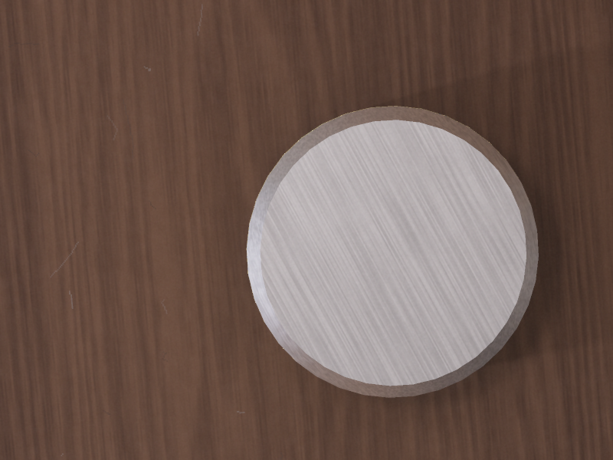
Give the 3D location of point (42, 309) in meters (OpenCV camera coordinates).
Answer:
(-0.081, 0.024, 0.579)

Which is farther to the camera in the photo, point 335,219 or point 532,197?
point 532,197

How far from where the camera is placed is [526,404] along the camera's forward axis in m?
0.581

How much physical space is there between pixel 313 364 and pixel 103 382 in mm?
73

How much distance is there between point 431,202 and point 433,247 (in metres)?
0.013

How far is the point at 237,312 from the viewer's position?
0.580 m

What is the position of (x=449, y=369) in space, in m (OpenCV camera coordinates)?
(0.041, 0.040, 0.546)

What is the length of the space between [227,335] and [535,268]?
9.9 cm

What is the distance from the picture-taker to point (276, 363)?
0.581 meters

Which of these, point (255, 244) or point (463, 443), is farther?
point (463, 443)

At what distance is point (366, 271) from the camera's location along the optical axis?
1.785 feet

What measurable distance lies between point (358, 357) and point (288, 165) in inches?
2.33

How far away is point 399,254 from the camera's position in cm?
54.4

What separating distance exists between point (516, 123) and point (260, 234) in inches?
3.58

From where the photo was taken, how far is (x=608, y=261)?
22.81 inches

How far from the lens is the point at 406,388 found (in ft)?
1.795

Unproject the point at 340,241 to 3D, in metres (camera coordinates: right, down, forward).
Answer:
(0.010, 0.003, 0.544)

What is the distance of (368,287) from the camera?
1.786ft

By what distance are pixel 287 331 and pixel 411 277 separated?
0.039 meters

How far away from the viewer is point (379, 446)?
0.582 m
